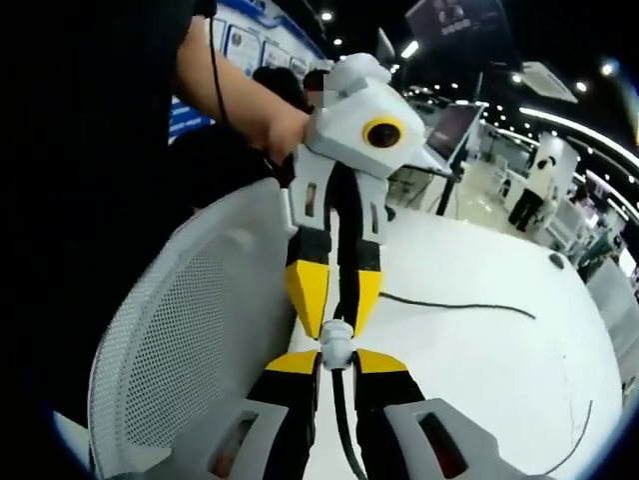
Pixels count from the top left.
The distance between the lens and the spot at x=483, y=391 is 19.4cm.
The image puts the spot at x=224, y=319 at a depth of 21.0cm.
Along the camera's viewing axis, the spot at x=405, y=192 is 242.0cm out.
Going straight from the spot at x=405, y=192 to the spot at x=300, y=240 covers 257.9cm.
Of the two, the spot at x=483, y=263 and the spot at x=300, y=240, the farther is the spot at x=483, y=263.
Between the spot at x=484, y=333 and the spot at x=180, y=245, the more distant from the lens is the spot at x=484, y=333.
